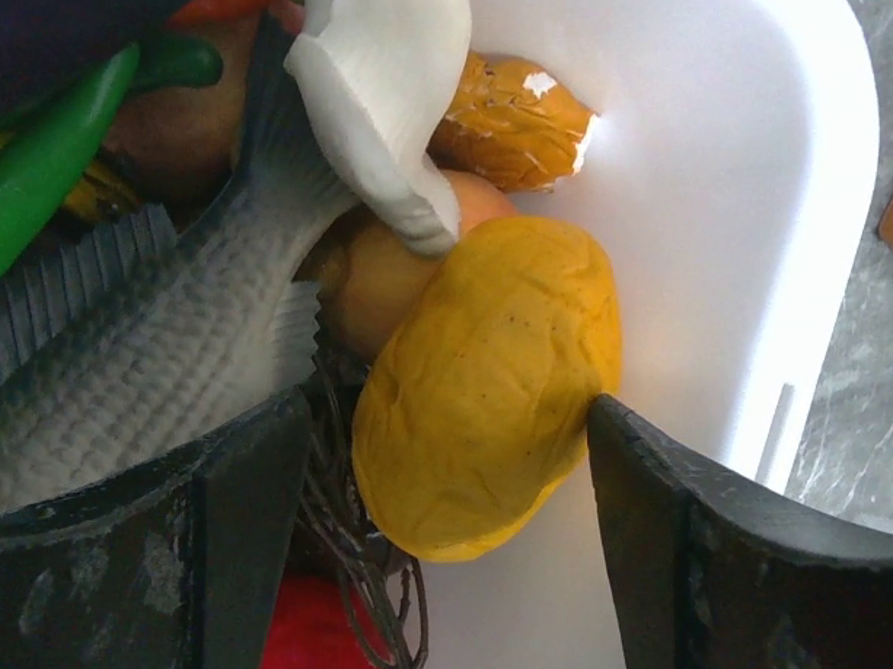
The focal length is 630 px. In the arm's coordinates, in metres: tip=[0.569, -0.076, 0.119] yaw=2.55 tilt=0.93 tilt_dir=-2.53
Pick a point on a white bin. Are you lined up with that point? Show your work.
White bin: at (730, 190)
Where the gripper would land if lowered straight down: (446, 399)
Offset right in the picture ≈ 0.071 m
Offset up in the picture ≈ 0.052 m
Picture right, in the arm's axes = (cos(yaw), sin(yaw)) = (cos(2.55), sin(2.55)) = (-0.830, 0.558)
Picture up, in the arm's axes = (-sin(yaw), cos(yaw)) = (-0.558, -0.830)
Move = offset right × picture right + offset up × picture up = 0.071 × (-0.830, 0.558) + 0.052 × (-0.558, -0.830) = (-0.088, -0.004) m
Target = tip + move = (0.569, -0.076) + (-0.088, -0.004) = (0.481, -0.080) m
Length of the move = √((-0.088)² + (-0.004)²) = 0.088 m
Lined up (within 0.02 m)? 0.088 ≥ 0.02, so no
